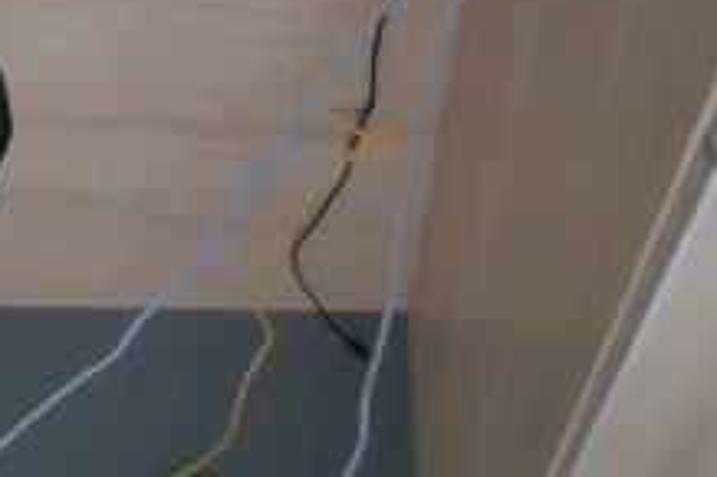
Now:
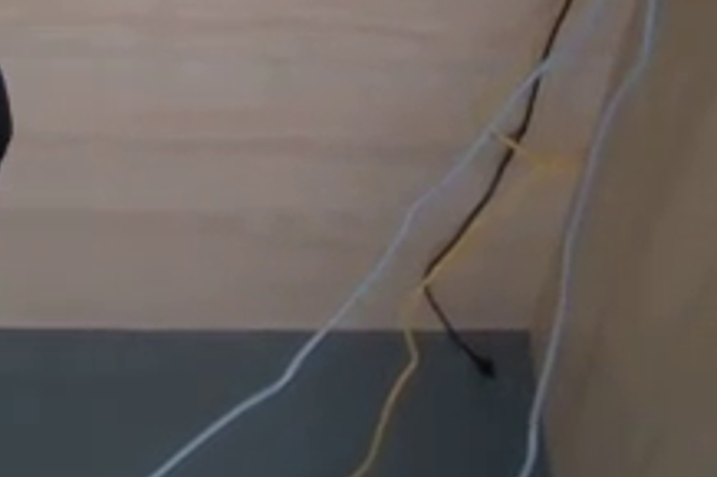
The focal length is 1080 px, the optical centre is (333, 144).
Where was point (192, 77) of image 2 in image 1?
[31, 50]
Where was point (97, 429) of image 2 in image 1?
out of view
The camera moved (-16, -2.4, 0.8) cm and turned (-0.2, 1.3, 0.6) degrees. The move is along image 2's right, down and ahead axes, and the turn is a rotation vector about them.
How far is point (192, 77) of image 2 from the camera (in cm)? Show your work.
Match in image 1: (31, 50)
Lens distortion: small
Without the rotation = (31, 50) rotated by (0.2, -1.3, -0.6) degrees = (3, 49)
Disparity in x = 3 − 192 = -189 px
Pixels from centre = 3 − 333 = -330 px
Depth = (focal length × move right − pixels from centre × move ahead) ÷ disparity = (1080 × (-16) − (-330) × 0.8) ÷ (-189) = (-17280 − (-264)) ÷ (-189) = -17016 ÷ (-189) = 90.0 cm
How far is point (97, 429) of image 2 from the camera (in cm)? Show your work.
Match in image 1: out of view, so can't triangulate
Depth by eye ≈ 107.7 cm
